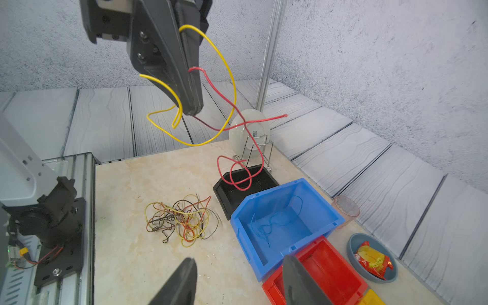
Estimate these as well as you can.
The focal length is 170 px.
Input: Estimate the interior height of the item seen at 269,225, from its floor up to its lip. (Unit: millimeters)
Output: 108 mm
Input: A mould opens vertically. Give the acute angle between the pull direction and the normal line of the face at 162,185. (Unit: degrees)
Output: 0°
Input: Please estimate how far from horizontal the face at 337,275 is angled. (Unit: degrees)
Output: 86°
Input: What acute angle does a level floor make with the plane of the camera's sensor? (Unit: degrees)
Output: 54°
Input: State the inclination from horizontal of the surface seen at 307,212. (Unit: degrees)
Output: 85°
